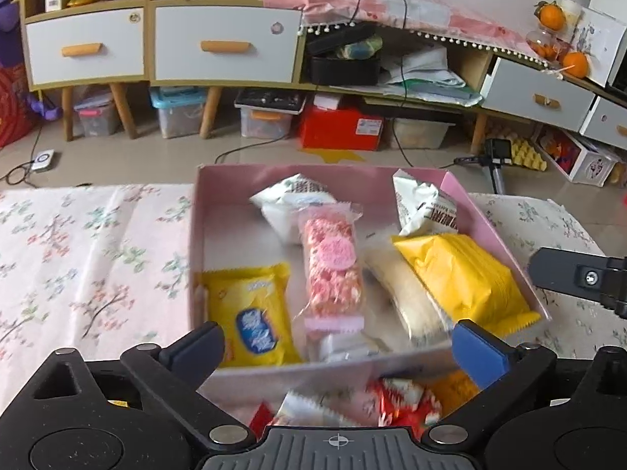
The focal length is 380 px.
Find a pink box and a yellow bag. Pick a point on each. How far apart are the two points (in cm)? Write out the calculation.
Pink box: pixel (232, 235), depth ≈ 31.2 cm
Yellow bag: pixel (477, 289), depth ≈ 22.8 cm
Offset across the image ≈ 18.4 cm
Depth offset = 31.2 − 22.8 = 8.4 cm
Total distance = √(offset across the image² + depth offset²) = √(18.4² + 8.4²) = 20.2 cm
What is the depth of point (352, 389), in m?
0.23
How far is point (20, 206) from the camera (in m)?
0.29
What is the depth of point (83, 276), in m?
0.25
